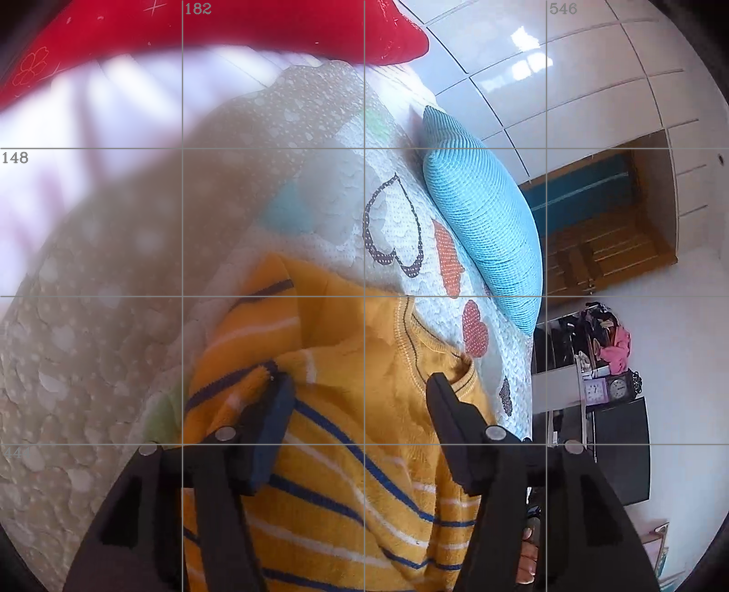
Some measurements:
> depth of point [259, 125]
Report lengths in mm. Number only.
192
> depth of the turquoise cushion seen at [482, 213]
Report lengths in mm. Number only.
368
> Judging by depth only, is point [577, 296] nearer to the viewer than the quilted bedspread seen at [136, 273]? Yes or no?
no
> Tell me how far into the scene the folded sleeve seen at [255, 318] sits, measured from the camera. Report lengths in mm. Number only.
138
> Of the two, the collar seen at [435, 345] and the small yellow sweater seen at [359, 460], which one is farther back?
collar
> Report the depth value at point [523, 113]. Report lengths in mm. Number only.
1236
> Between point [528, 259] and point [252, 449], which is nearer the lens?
point [252, 449]
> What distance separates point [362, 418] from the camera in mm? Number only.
148
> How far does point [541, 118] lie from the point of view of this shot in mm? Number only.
1208
